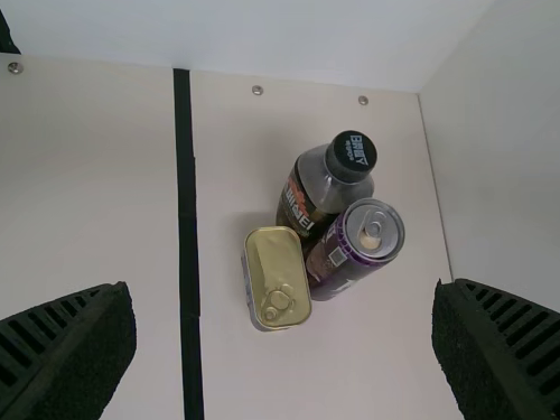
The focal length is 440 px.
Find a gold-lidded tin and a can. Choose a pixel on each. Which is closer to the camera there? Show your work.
Gold-lidded tin: at (273, 264), depth ≈ 43.1 cm
Can: at (363, 240), depth ≈ 35.2 cm
Depths: 35.2 < 43.1
Answer: can
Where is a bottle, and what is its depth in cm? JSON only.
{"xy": [330, 178], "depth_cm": 36.9}
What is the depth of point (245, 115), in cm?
52.3
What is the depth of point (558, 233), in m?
0.401
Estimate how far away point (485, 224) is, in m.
0.492
